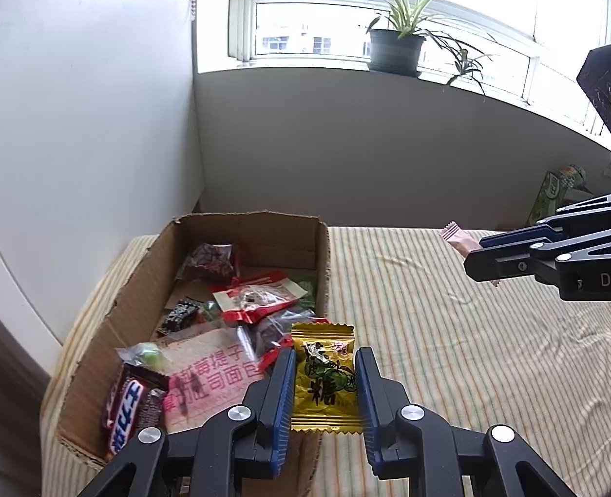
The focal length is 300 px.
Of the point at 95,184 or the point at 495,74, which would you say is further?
the point at 495,74

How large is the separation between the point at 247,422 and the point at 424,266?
1.029 ft

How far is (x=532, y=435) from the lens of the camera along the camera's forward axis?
0.16 m

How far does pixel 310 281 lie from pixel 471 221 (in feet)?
2.69

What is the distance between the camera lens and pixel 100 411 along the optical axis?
0.533 ft

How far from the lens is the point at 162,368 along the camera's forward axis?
0.605 feet

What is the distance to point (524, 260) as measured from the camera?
0.13 meters

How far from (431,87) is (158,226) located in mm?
710

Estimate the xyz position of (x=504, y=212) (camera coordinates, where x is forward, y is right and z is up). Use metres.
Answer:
(0.880, 0.689, 0.142)

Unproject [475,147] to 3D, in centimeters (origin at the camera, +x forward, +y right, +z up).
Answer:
(74.0, 48.6, 30.9)

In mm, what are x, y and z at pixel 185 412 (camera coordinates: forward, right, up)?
(160, -79, -102)

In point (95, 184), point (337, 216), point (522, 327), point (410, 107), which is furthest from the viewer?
point (337, 216)

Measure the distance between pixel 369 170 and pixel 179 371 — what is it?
0.72 meters

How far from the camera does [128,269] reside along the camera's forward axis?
32.5 cm

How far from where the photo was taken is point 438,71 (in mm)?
1240

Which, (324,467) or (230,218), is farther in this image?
(230,218)

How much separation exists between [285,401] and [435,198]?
0.88 m

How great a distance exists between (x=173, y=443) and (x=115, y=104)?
42.5cm

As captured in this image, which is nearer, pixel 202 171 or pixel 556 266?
pixel 556 266

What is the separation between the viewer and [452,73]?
4.115 feet

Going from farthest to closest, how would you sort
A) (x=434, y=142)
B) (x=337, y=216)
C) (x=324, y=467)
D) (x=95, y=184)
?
1. (x=337, y=216)
2. (x=434, y=142)
3. (x=95, y=184)
4. (x=324, y=467)

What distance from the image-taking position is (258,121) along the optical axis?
2.279 feet

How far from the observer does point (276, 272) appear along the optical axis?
315 millimetres
